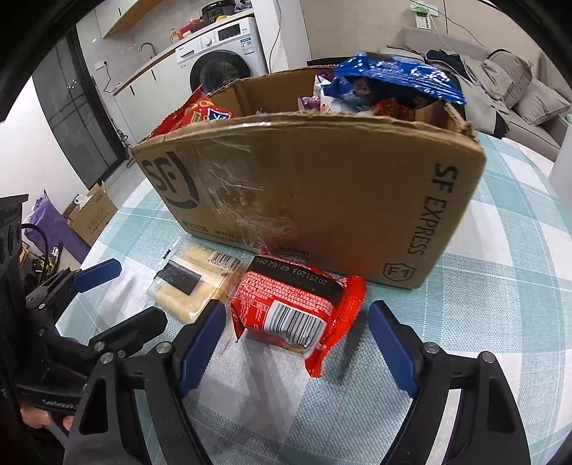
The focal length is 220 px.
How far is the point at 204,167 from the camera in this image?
0.100 metres

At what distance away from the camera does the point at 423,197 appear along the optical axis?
0.222 ft

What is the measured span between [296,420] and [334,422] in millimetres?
21

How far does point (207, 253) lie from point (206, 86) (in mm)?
1732

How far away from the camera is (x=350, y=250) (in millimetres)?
113

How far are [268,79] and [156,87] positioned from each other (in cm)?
218.2

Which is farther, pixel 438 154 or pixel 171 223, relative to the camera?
pixel 171 223

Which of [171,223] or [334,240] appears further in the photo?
[171,223]

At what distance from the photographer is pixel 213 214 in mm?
137

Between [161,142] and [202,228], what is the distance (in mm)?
83

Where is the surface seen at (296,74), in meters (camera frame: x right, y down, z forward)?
(0.000, -0.173, 0.169)

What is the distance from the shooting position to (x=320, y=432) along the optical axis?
0.088 meters

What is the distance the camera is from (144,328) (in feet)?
0.370

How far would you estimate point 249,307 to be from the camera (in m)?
0.111

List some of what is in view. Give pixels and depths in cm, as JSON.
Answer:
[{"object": "cardboard box", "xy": [321, 186], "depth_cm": 8.3}, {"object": "red snack packet", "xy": [293, 307], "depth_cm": 10.7}]

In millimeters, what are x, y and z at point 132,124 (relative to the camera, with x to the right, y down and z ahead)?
(-2000, -1493, 1781)

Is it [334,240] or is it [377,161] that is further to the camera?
[334,240]

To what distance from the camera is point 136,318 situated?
109 mm
